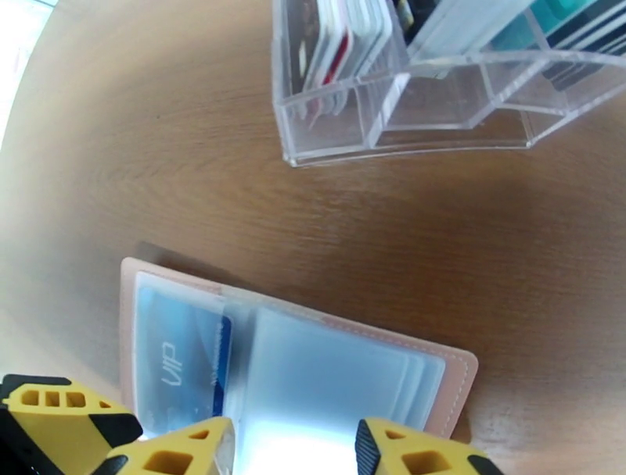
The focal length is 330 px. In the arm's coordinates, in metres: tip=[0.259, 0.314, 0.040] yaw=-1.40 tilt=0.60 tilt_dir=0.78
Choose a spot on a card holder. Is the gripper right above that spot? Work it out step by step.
Card holder: pixel (305, 372)
Spot straight below the gripper: (342, 389)
Offset right in the image: about -0.015 m
Offset up in the image: about 0.006 m
Image right, in the arm's axes = (cos(yaw), sin(yaw)) = (cos(-1.40), sin(-1.40)) = (0.170, -0.985)
Image up, in the arm's axes = (-sin(yaw), cos(yaw)) = (0.985, 0.170)
Move = offset right * image right + offset up * image up = -0.015 * (0.170, -0.985) + 0.006 * (0.985, 0.170) = (0.003, 0.016) m
Target = tip + move = (0.259, 0.314) + (0.003, 0.016) = (0.262, 0.330) m
Length of the move = sqrt(0.003^2 + 0.016^2) = 0.016 m
Lined up (within 0.02 m)? 0.016 < 0.02, so yes
